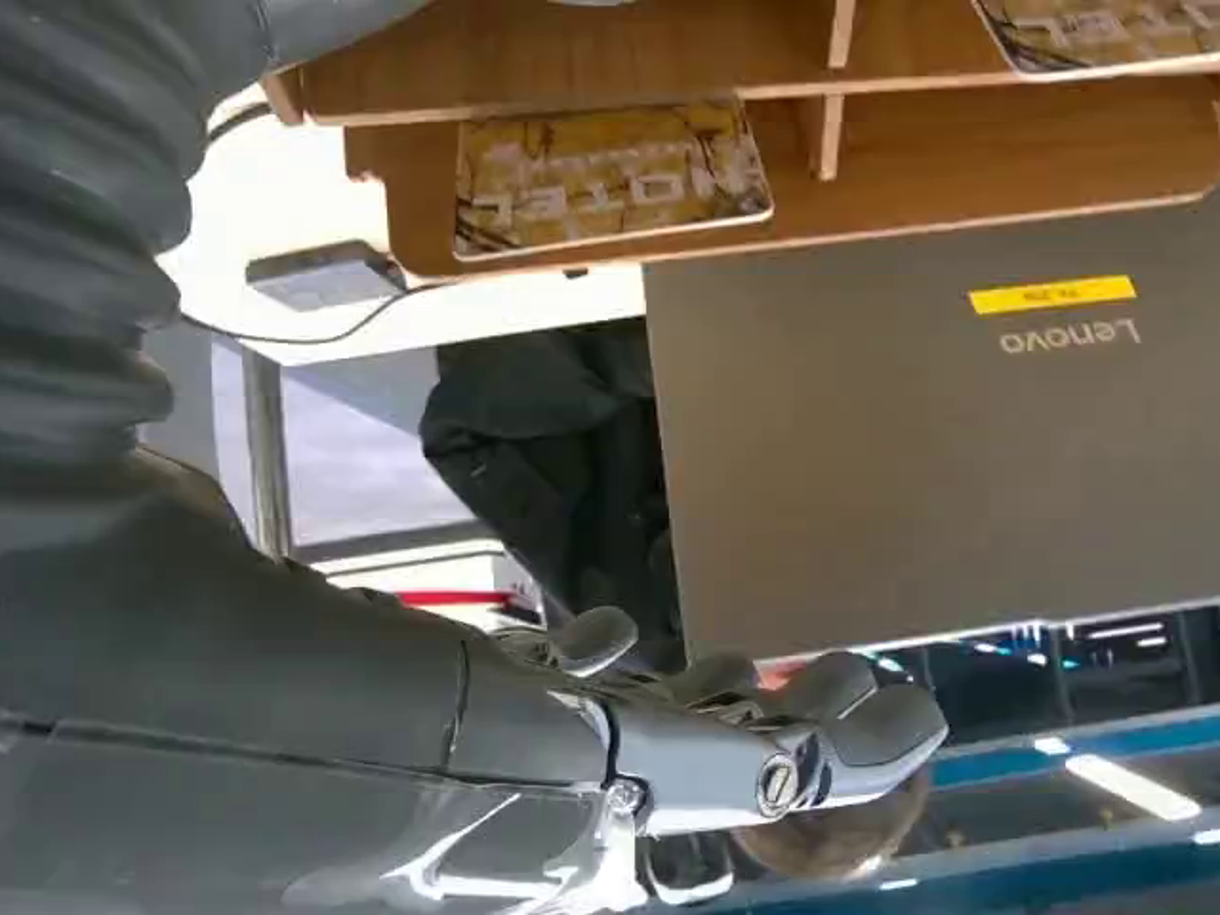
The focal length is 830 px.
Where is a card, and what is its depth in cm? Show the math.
Location: (612, 176)
Edge pixels: (453, 191), (763, 164)
Span in pixels = sqrt((763 - 453)^2 + (191 - 164)^2) = 311 px
Real span: about 5.4 cm
Distance from the camera = focal length * real span / span in pixels = 830 * 5.4 / 311 = 14.4 cm
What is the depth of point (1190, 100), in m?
0.192
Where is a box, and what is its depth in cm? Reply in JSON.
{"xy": [990, 164], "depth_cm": 18.2}
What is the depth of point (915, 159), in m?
0.181
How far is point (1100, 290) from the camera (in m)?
0.355
